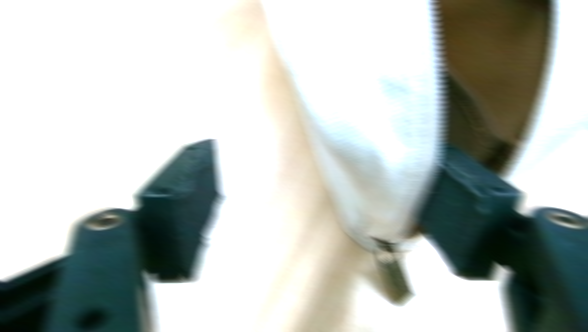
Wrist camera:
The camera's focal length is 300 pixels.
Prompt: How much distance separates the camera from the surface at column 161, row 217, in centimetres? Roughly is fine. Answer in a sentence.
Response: Looking through the camera, the surface at column 161, row 217 is about 7 centimetres away.

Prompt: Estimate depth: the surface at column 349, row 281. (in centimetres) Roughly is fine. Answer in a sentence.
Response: The surface at column 349, row 281 lies at roughly 14 centimetres from the camera.

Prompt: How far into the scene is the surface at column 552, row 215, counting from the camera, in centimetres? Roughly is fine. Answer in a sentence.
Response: The camera depth at the surface at column 552, row 215 is 7 centimetres.

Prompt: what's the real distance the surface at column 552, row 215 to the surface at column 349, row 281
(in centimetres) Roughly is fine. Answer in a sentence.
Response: In the real scene, the surface at column 552, row 215 and the surface at column 349, row 281 are separated by 9 centimetres, point to point.

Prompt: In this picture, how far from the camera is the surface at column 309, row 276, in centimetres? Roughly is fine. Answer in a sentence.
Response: Looking through the camera, the surface at column 309, row 276 is about 14 centimetres away.

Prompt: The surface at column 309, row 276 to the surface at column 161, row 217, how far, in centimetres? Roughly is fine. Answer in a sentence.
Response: The distance of the surface at column 309, row 276 from the surface at column 161, row 217 is about 9 centimetres.

